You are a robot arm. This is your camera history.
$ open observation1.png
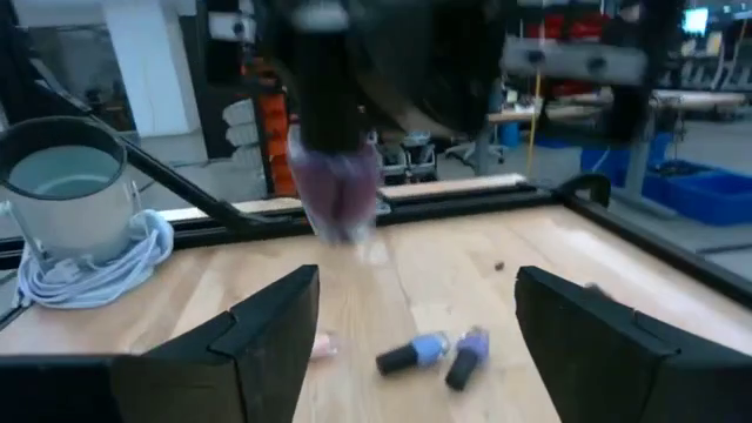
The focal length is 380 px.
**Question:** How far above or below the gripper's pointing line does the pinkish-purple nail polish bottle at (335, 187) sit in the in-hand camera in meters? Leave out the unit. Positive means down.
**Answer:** -0.03

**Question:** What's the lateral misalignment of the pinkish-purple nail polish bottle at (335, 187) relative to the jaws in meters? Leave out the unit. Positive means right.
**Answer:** -0.02

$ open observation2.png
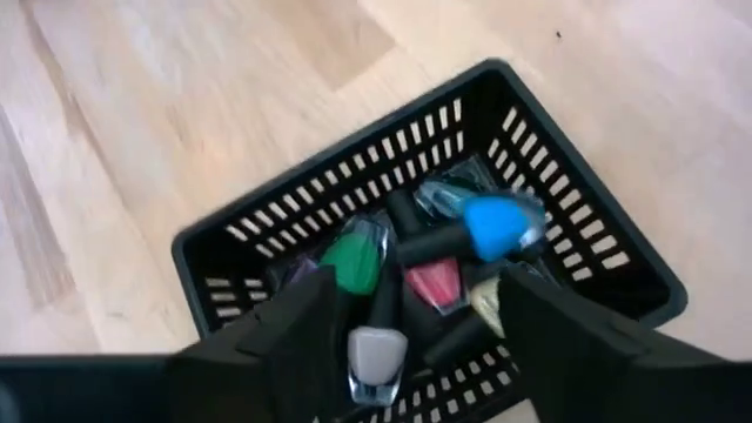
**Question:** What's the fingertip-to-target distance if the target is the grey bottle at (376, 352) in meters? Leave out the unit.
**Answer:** 0.07

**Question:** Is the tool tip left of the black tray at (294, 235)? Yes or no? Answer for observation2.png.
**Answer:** No

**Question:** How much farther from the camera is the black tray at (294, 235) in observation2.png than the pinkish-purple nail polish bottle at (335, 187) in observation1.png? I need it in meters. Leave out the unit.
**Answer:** 0.08

